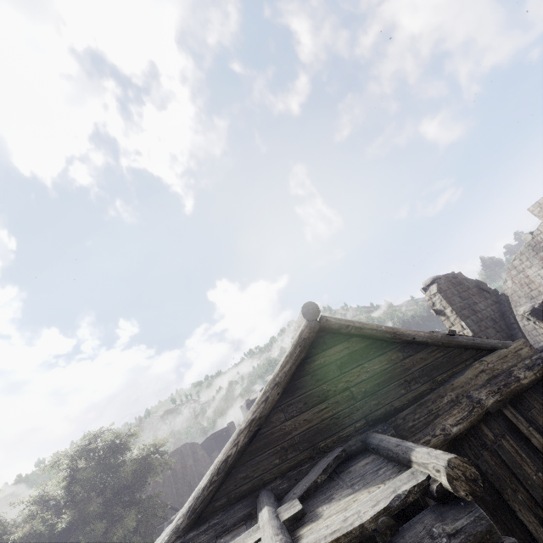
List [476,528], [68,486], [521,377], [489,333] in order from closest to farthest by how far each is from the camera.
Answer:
[476,528], [521,377], [489,333], [68,486]

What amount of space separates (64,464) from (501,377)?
25.2m

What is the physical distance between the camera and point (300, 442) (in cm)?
535

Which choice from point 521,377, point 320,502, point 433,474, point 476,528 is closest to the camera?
point 476,528

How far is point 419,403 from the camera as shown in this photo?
5719 mm

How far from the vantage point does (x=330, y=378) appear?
590 centimetres

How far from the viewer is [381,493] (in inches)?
139

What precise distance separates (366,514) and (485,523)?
1.25m

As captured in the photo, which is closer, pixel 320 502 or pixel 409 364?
pixel 320 502

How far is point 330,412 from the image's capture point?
5609 mm

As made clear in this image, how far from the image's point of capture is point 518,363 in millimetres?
6121

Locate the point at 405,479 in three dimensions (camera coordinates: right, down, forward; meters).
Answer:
(1.76, 2.74, 3.57)

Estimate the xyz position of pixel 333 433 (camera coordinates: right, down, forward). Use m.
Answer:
(1.25, 3.26, 5.45)

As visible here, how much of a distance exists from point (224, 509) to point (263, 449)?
1130 mm

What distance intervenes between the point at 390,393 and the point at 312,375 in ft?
5.61

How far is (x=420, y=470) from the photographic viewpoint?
3.64 m

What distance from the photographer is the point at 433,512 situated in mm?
3180

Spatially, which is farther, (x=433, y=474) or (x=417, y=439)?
(x=417, y=439)

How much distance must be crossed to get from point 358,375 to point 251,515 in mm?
3226

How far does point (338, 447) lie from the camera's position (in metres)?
5.00

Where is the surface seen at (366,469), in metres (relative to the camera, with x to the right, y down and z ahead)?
(1.54, 3.24, 4.43)

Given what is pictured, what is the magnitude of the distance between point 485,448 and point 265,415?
4272 millimetres

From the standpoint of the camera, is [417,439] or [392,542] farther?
[417,439]
